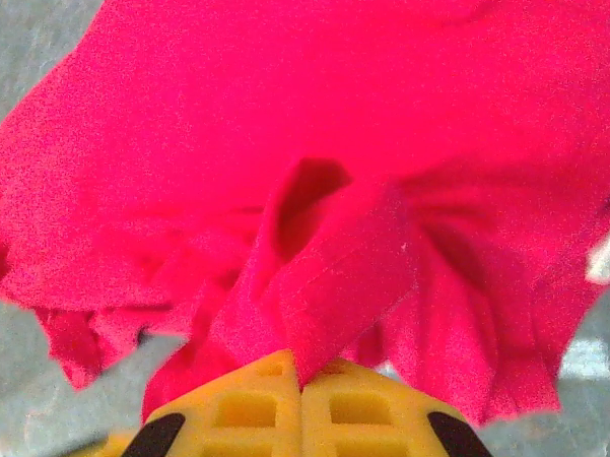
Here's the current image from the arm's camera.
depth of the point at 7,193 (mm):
406
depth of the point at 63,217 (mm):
370
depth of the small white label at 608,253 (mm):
162
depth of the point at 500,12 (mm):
177
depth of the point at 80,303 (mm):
364
